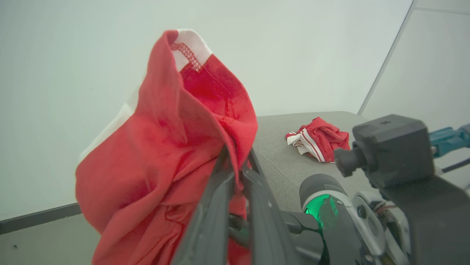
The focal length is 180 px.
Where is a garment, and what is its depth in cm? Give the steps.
Position in the image: (318, 137)
Opposite edges: (310, 156), (328, 123)
Size in the image = sqrt((328 - 310)^2 + (156 - 123)^2) = 38 px
Physical size: about 10.1 cm
Distance from the camera = focal length * physical size / size in the image = 180 * 10.1 / 38 = 47.8 cm
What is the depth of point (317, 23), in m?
0.781
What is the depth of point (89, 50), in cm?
41.2
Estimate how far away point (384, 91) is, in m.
1.108
